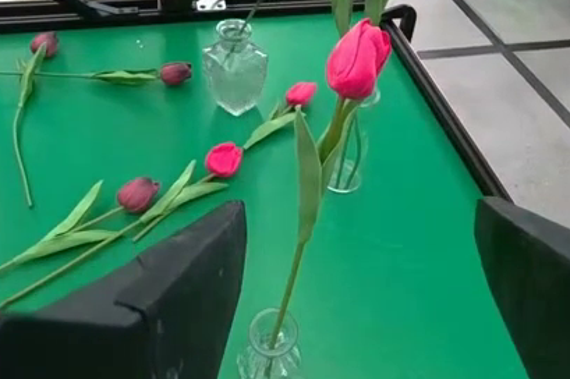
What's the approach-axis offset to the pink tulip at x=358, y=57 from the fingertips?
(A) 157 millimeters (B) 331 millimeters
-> A
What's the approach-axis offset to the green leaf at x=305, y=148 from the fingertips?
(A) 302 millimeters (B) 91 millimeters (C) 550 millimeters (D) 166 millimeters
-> D
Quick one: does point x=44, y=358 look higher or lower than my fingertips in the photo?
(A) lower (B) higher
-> A
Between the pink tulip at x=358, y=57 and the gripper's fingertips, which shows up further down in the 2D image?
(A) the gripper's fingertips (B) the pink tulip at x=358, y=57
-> A
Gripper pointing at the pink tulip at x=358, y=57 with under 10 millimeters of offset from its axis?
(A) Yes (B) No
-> B
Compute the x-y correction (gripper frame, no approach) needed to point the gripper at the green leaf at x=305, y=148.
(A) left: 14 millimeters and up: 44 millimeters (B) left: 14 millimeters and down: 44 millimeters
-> B
